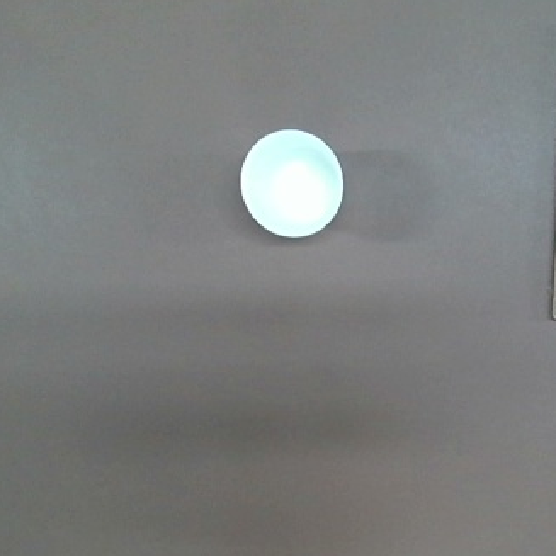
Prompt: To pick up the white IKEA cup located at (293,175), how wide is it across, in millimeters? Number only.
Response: 75

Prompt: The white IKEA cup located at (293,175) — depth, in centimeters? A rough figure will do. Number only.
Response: 50

